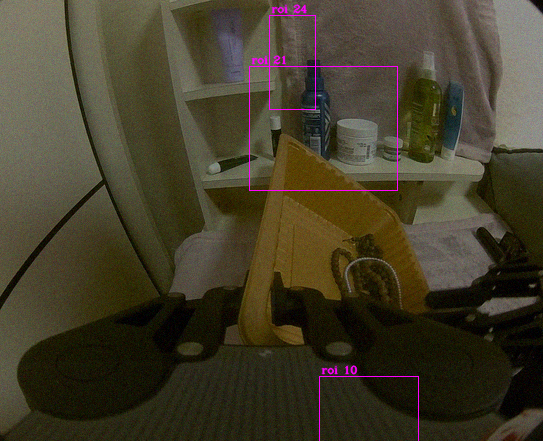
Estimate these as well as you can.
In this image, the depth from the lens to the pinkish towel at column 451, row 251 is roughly 306 mm.
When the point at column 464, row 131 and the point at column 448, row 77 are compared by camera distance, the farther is the point at column 464, row 131.
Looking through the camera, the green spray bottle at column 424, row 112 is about 303 mm away.
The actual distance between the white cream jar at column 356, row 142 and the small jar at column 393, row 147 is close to 68 mm.
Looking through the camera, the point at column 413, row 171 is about 323 mm away.
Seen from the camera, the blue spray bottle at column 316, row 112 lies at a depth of 315 mm.
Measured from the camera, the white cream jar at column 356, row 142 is 327 mm away.
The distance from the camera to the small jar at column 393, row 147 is 340 mm.
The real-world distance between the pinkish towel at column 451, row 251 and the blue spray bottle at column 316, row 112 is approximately 290 mm.
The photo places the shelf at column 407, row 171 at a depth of 325 mm.
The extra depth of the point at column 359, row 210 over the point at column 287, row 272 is 110 mm.
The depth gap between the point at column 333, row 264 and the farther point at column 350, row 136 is 55 mm.
